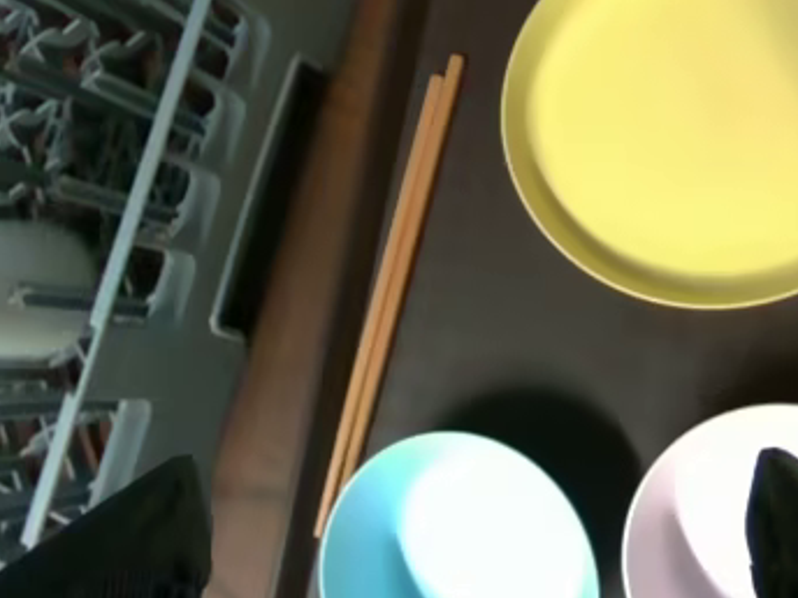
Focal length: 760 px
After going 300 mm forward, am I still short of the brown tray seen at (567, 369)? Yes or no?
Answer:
no
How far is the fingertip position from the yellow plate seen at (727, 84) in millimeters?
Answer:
298 mm
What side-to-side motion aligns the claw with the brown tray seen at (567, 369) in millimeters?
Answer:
46 mm right
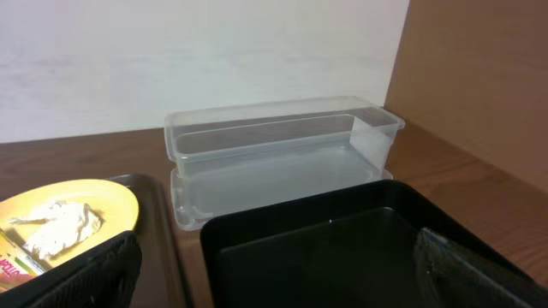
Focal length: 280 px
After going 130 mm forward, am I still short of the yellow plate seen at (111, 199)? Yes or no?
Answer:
yes
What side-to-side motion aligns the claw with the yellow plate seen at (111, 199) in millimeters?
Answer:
215 mm left
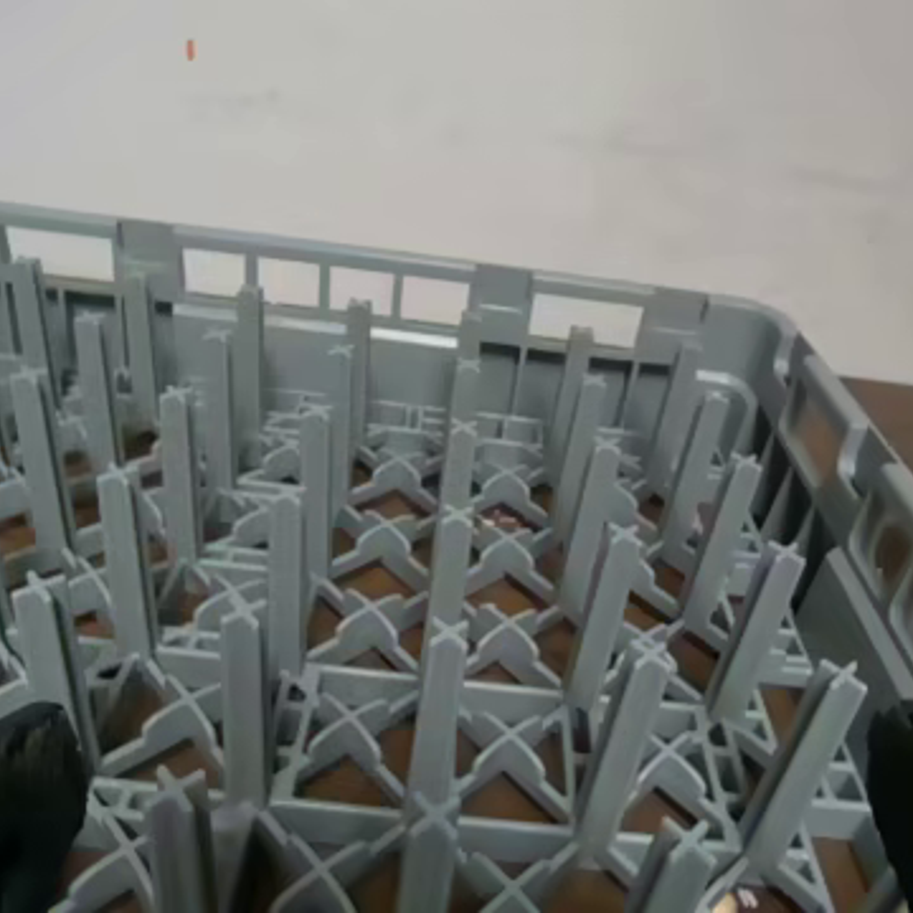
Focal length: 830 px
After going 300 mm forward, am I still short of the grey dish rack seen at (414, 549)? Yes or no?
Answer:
no
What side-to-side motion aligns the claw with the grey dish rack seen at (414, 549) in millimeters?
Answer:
24 mm left
